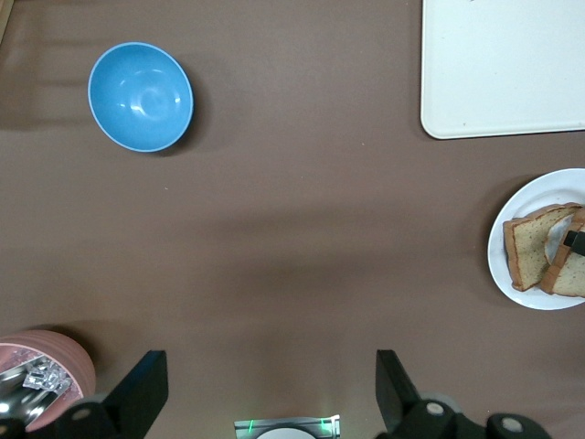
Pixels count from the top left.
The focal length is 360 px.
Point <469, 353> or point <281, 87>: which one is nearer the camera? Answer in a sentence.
The nearer one is point <281, 87>.
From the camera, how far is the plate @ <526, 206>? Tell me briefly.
Close to 53.9 cm.
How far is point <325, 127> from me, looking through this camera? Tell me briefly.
Depth: 51.4 cm.
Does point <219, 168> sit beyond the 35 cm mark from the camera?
Yes
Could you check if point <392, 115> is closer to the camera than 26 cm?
No
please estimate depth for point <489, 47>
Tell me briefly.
Depth: 48.6 cm.
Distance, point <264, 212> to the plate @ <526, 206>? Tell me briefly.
About 40.1 cm.
